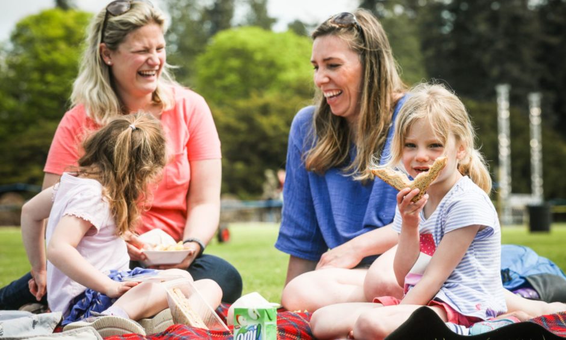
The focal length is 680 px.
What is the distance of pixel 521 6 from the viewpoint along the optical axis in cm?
3597

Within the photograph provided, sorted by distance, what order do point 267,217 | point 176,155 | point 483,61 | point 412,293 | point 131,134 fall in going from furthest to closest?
point 483,61 → point 267,217 → point 176,155 → point 131,134 → point 412,293

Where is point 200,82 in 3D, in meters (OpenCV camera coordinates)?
(-5.24, -5.58, 43.41)

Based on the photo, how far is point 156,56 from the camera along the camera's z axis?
170 inches

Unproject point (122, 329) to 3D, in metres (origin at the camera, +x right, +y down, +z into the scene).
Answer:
(-0.72, 0.71, 3.04)

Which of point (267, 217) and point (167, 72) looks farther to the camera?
point (267, 217)

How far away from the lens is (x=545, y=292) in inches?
160

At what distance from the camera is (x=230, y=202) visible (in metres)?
28.1

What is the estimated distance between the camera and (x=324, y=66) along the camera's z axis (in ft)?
13.7

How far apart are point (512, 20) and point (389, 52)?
34756 millimetres

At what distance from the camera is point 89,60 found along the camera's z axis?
4.43 m

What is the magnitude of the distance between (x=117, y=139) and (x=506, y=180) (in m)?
25.3

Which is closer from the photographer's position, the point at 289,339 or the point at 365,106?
the point at 289,339

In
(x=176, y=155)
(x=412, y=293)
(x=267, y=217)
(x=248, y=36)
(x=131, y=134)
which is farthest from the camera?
(x=248, y=36)

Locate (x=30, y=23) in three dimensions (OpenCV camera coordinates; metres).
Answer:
(-14.34, -8.29, 38.69)

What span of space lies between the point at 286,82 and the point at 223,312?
38759mm

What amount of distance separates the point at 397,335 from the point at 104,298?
152 cm

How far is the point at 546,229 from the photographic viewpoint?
17.5 m

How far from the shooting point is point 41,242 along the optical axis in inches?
152

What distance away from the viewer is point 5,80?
123 feet

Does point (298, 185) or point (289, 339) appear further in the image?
point (298, 185)

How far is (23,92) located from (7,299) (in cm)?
3619

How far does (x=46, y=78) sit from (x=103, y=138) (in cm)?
3436
